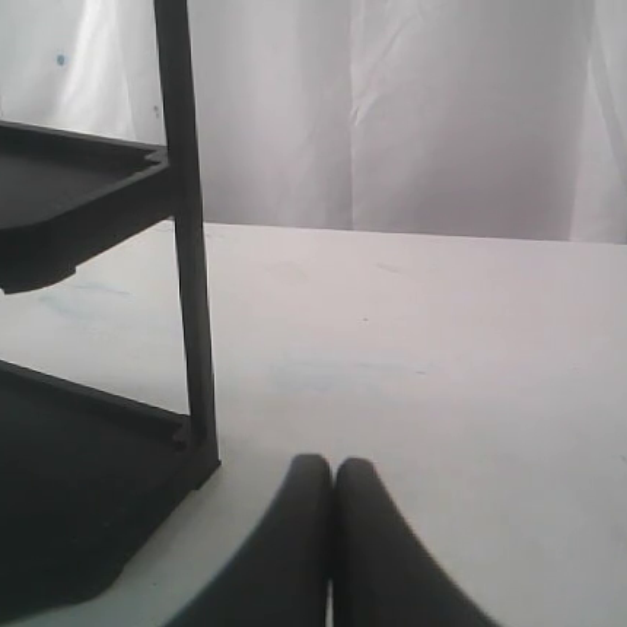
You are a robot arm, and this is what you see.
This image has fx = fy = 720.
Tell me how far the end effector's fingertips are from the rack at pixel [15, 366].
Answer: approx. 39 centimetres
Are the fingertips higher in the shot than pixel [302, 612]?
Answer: yes
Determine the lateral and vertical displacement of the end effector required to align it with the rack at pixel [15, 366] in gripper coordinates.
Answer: 20 centimetres left, 12 centimetres down
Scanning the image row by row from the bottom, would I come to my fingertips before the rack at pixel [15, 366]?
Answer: yes
